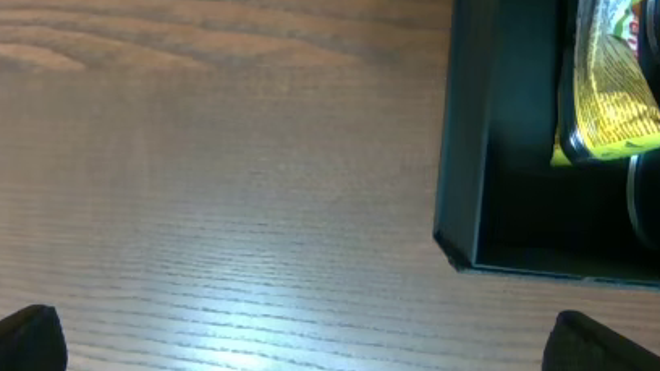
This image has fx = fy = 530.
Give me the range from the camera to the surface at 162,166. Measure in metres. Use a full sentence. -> The z-distance from the camera to the surface at 162,166 is 0.294 metres.
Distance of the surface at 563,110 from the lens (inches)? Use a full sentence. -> The camera is separated from the surface at 563,110 by 10.0 inches.
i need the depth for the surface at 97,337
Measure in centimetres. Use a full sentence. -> The surface at 97,337 sits 30.3 centimetres from the camera.
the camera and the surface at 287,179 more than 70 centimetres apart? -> no
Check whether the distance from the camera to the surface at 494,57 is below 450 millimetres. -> yes
